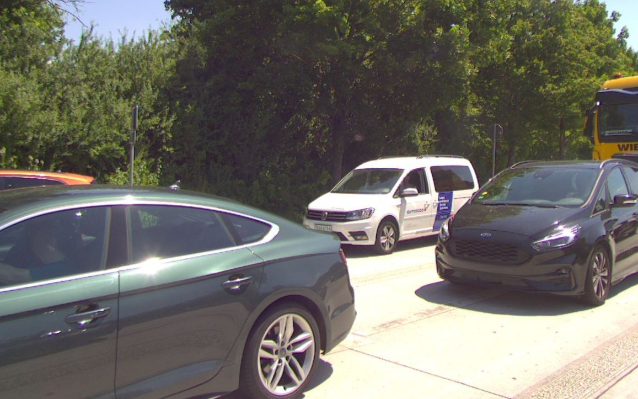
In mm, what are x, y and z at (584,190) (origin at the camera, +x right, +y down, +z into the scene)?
(3643, -136, 7902)

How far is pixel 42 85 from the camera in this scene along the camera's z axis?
12407mm

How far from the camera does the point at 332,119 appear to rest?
18664 millimetres

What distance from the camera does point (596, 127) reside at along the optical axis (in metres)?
12.8

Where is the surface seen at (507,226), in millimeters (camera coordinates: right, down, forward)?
(2077, 280, 6306)

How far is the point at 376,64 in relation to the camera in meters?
15.6

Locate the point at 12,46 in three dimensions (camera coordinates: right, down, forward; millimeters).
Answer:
(-7506, -3601, 12662)

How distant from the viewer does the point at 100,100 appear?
41.7 feet

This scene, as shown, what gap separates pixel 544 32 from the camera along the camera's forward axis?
24763 millimetres

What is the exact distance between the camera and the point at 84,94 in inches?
506

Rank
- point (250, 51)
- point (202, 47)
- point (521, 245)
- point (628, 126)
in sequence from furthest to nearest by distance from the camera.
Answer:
1. point (202, 47)
2. point (250, 51)
3. point (628, 126)
4. point (521, 245)

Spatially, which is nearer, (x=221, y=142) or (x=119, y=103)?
(x=119, y=103)

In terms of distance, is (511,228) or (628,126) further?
(628,126)

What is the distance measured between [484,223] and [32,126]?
33.4 ft

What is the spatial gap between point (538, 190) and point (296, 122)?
10590 millimetres

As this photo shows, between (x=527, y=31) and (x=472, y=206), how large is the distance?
20.0 metres

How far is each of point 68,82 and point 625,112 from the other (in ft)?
45.1

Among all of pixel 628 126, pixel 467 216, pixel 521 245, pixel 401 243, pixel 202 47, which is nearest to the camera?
pixel 521 245

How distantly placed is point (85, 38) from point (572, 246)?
12678 mm

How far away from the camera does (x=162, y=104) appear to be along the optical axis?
1490 cm

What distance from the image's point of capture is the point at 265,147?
17173mm

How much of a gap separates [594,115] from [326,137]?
33.0ft

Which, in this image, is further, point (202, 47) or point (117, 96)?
point (202, 47)
